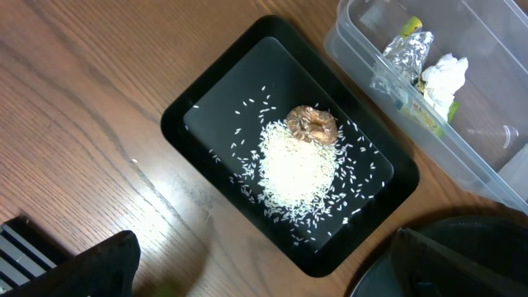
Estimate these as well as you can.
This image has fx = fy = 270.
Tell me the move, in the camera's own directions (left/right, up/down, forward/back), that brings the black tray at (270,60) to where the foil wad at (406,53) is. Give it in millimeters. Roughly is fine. right by 163; up by 6; back by 12
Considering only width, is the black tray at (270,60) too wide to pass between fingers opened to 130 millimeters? Yes.
